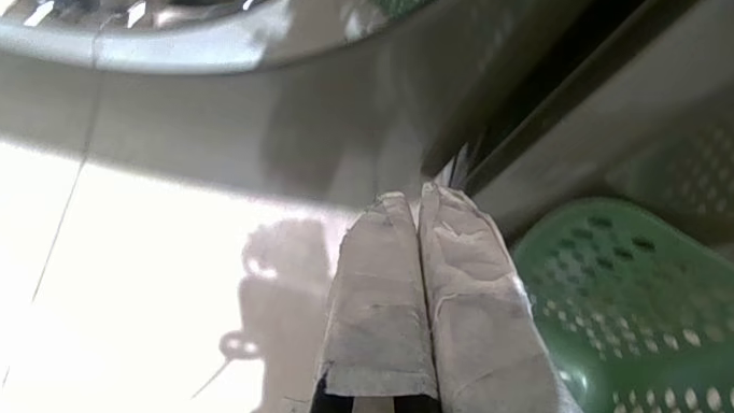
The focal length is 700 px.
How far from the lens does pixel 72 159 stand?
77.5cm

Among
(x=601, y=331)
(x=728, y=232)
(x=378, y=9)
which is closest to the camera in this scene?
(x=378, y=9)

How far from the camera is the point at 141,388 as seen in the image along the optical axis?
72.5cm

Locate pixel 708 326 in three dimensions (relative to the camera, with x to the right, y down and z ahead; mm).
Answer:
(301, 106, 618)

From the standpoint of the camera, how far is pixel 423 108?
1.734 feet

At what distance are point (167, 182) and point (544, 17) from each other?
50.5 cm

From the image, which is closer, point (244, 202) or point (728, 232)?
point (728, 232)

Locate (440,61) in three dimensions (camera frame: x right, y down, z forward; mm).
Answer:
(47, -93, 458)

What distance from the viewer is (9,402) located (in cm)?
70.4

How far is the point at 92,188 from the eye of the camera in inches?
30.44

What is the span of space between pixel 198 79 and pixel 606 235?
0.344m

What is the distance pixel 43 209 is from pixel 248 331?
0.851 ft

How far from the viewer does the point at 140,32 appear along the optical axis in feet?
1.447

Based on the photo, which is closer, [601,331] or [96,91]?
[96,91]

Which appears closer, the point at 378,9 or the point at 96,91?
the point at 378,9

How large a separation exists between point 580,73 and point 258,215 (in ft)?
1.469

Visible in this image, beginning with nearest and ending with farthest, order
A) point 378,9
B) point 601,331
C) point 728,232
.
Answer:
point 378,9 < point 728,232 < point 601,331

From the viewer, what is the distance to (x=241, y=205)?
0.793 metres

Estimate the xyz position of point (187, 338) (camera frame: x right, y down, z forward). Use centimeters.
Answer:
(-19.3, 14.1, 74.7)

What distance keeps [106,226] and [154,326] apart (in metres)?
0.123

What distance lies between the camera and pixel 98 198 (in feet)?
2.531

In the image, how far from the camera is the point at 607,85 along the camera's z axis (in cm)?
42.0

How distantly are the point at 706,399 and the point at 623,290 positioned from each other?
121 mm
